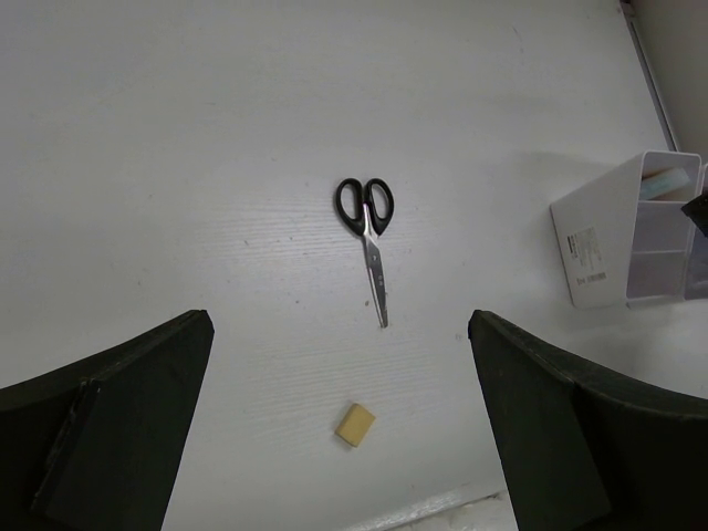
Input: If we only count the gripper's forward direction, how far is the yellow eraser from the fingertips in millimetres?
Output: 56
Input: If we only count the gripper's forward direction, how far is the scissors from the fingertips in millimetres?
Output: 244
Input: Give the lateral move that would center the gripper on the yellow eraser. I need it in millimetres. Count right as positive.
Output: 5
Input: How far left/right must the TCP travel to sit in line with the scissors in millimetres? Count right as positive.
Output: 17
